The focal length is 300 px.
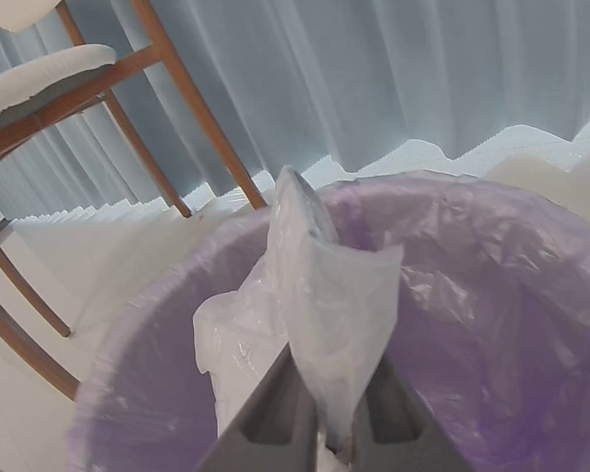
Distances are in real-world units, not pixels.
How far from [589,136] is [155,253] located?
3.263ft

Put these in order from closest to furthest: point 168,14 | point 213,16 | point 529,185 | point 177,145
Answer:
point 529,185 < point 213,16 < point 168,14 < point 177,145

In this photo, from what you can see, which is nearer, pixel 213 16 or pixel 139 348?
pixel 139 348

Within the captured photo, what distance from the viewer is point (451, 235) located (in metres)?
0.133

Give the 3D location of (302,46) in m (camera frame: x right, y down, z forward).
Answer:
(0.005, -0.307, 0.427)

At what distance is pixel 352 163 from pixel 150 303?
18.98 inches

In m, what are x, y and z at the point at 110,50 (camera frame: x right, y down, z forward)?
(-0.276, -0.249, 0.345)

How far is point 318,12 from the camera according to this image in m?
0.391

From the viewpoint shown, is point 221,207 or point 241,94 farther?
point 221,207

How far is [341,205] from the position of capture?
0.169m

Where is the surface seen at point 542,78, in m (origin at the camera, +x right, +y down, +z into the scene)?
(0.409, -0.247, 0.344)

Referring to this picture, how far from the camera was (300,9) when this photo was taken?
38.1cm

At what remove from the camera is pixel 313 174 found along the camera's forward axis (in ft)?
2.189

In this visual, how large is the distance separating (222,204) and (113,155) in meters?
0.403

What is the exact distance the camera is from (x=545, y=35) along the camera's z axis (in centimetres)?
29.1

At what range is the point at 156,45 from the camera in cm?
36.7

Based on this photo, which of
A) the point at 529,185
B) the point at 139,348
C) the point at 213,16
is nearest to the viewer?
the point at 139,348

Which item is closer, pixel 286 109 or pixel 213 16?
pixel 213 16

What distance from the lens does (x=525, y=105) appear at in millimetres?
408

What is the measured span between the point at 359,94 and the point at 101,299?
2.476 ft

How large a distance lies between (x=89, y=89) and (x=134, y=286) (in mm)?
459

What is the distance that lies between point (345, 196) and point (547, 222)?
0.104 meters

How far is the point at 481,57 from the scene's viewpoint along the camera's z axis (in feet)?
1.208
